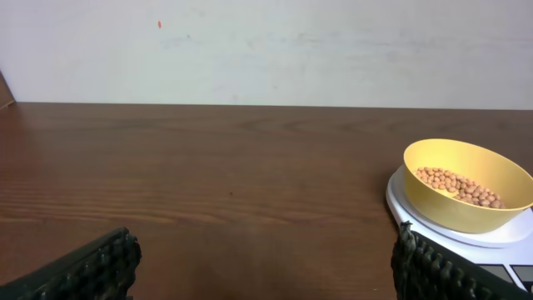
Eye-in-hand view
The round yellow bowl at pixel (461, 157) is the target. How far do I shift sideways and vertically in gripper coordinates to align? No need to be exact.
Right: 0.23 m and down: 0.08 m.
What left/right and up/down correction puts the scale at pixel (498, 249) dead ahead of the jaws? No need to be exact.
Right: 0.23 m and down: 0.13 m.
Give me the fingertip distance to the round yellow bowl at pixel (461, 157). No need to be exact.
0.32 m.
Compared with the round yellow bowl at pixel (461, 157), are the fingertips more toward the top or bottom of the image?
Bottom.
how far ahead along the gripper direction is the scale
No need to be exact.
0.13 m.
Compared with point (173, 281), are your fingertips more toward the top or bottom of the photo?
Top.
